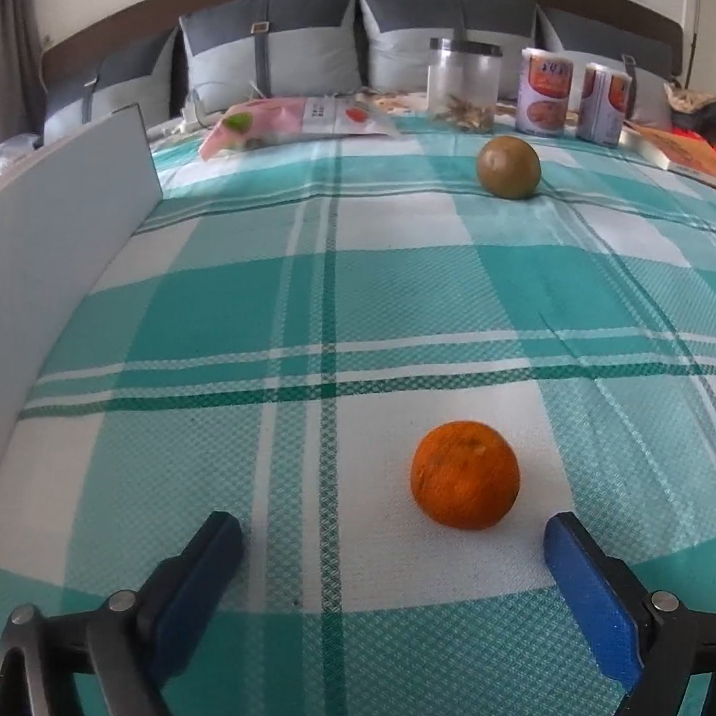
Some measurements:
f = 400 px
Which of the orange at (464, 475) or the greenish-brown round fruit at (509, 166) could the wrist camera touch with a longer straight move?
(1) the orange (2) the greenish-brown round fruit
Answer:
2
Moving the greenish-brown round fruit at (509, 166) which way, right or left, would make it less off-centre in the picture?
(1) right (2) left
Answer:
2
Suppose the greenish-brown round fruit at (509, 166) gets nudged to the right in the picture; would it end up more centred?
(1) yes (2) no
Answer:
2
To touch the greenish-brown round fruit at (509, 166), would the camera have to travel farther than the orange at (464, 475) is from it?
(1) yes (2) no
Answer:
1
